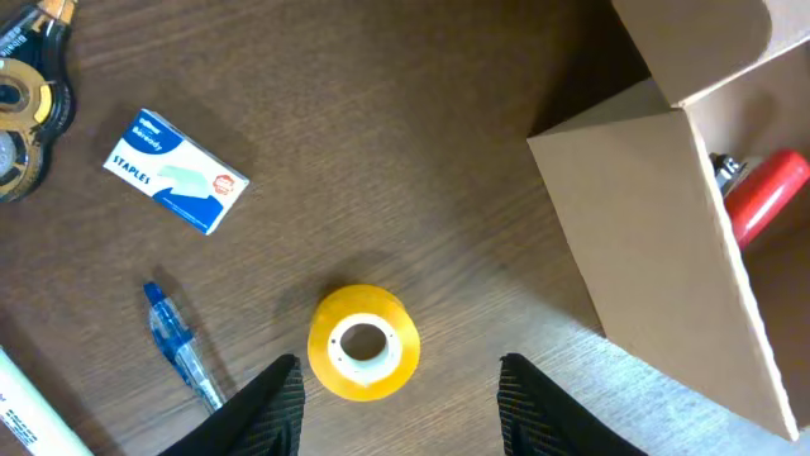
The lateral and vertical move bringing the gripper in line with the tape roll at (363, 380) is 20 millimetres to the left and 84 millimetres down.
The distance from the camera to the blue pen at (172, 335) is 193 millimetres.
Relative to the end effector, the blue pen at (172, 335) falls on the left.
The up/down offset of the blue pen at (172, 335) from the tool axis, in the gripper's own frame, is 57 millimetres down.
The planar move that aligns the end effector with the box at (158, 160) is 106 millimetres to the left and 21 millimetres up.
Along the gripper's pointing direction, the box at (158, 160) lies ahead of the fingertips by 100 millimetres.
